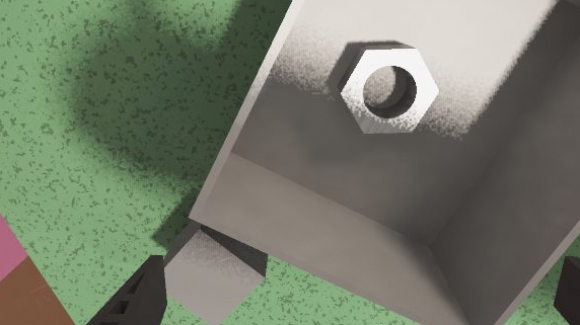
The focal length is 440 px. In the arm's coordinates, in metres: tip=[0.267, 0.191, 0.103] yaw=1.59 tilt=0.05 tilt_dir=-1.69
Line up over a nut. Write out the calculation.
Nut: pixel (406, 105)
Spot straight below the gripper: (332, 146)
Error right in the image ≈ 0.032 m
Error up in the image ≈ 0.025 m
Image right, in the arm's axes = (cos(yaw), sin(yaw)) = (cos(1.59), sin(1.59)) = (-0.019, 1.000)
Image up, in the arm's axes = (-sin(yaw), cos(yaw)) = (-1.000, -0.019)
Move = error right × image right + error up × image up = 0.032 × (-0.019, 1.000) + 0.025 × (-1.000, -0.019) = (-0.026, 0.032) m
Goal = tip + move = (0.267, 0.191) + (-0.026, 0.032) = (0.241, 0.223) m
Distance to move = √((-0.026)² + 0.032²) = 0.041 m
Lined up to begin with (within 0.02 m)? 0.041 ≥ 0.02, so no
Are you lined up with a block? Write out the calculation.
Block: pixel (211, 271)
Spot straight below the gripper: (332, 146)
Error right in the image ≈ -0.059 m
Error up in the image ≈ -0.054 m
Image right, in the arm's axes = (cos(yaw), sin(yaw)) = (cos(1.59), sin(1.59)) = (-0.019, 1.000)
Image up, in the arm's axes = (-sin(yaw), cos(yaw)) = (-1.000, -0.019)
Move = error right × image right + error up × image up = -0.059 × (-0.019, 1.000) + (-0.054) × (-1.000, -0.019) = (0.055, -0.058) m
Goal = tip + move = (0.267, 0.191) + (0.055, -0.058) = (0.322, 0.133) m
Distance to move = √(0.055² + (-0.058)²) = 0.080 m
Lined up (within 0.02 m)? 0.080 ≥ 0.02, so no
